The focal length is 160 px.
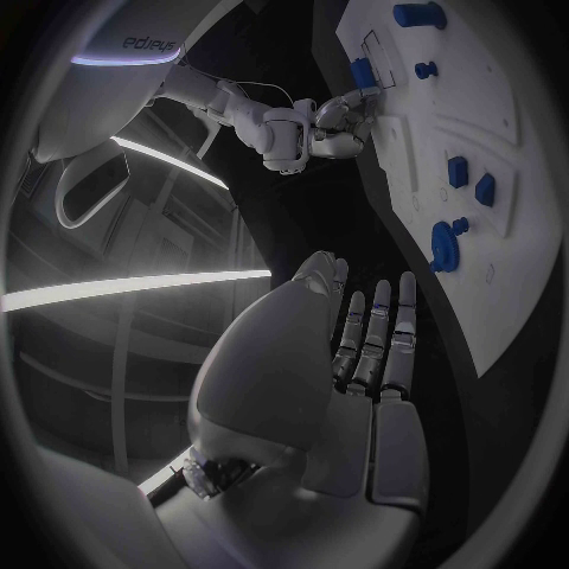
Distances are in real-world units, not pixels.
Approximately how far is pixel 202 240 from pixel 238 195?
114.5cm

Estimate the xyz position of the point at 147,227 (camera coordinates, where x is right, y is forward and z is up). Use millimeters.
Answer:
(-1769, 1524, 591)

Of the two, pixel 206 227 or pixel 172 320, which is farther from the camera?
pixel 206 227

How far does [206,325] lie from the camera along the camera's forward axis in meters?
2.082

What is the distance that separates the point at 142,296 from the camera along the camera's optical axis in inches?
57.46

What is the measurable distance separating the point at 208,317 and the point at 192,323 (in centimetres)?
25.1

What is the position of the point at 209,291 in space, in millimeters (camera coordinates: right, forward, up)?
(-1165, 2232, -73)

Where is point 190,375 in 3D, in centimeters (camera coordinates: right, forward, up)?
(-133.1, 183.4, -99.8)

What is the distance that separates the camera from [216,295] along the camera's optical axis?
2305mm

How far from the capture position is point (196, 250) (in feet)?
6.928

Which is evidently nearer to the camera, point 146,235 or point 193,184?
point 146,235

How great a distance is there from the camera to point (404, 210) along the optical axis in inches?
10.90

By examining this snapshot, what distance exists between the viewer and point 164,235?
1.714m

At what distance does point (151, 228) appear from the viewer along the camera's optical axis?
5.124 feet

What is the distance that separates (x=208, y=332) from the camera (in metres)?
2.050

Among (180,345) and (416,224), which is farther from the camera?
(180,345)

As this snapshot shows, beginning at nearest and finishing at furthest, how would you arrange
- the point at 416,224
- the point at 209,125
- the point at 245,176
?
the point at 416,224, the point at 209,125, the point at 245,176

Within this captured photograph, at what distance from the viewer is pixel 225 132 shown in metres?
1.082

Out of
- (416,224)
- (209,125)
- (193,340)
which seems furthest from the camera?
(193,340)

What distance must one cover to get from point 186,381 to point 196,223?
186.9cm

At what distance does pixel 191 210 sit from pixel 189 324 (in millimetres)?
1401

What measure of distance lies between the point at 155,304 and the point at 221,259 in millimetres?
1165

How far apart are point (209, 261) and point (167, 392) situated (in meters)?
1.616
